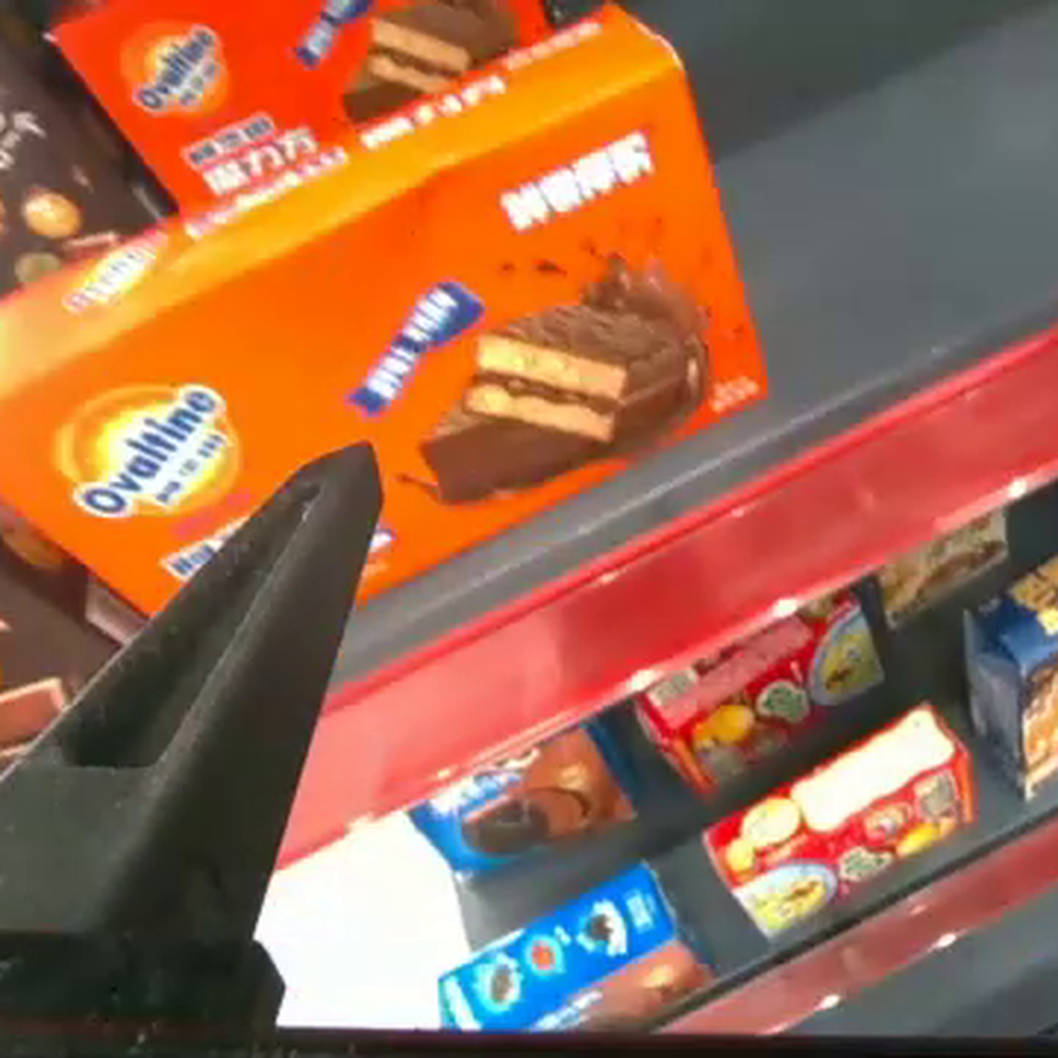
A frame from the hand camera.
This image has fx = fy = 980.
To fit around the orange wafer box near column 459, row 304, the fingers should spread 9.8 cm.
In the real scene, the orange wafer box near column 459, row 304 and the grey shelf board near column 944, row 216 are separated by 16.8 cm, point to point.
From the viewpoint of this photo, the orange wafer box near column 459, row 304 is 21.2 cm away.
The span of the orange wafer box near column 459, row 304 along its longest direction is 16.5 cm.
